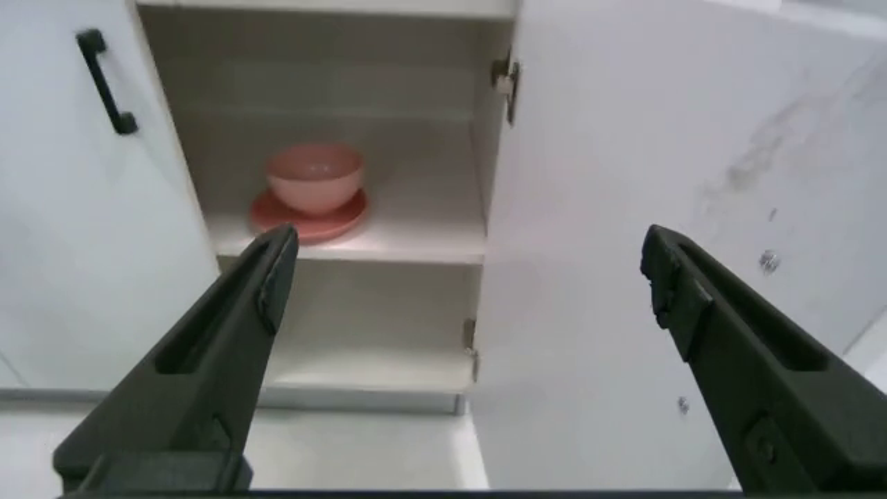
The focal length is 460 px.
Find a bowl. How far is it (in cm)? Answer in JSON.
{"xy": [309, 168], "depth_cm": 70.4}
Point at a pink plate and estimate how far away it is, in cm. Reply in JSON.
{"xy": [322, 228], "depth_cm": 62.4}
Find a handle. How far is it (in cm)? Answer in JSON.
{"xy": [90, 40], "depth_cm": 43.0}
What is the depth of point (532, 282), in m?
0.450
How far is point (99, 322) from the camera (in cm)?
66.4
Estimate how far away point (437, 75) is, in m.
0.940
